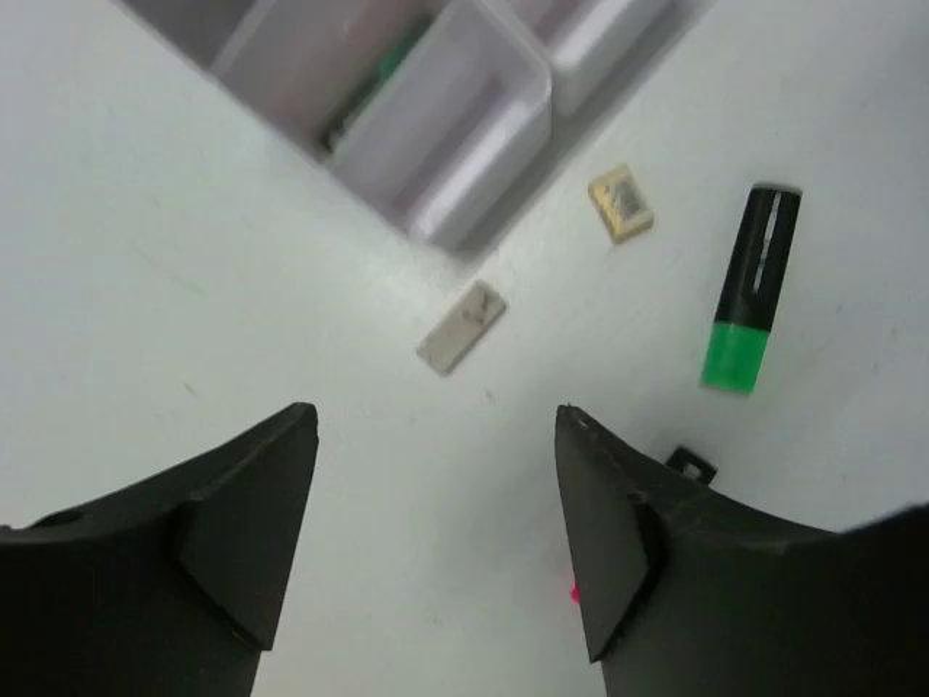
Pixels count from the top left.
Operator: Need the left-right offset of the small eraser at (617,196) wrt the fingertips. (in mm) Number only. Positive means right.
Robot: 89
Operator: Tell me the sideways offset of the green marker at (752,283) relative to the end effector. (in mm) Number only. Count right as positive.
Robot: 153
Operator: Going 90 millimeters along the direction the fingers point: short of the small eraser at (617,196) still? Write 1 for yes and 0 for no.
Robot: 1
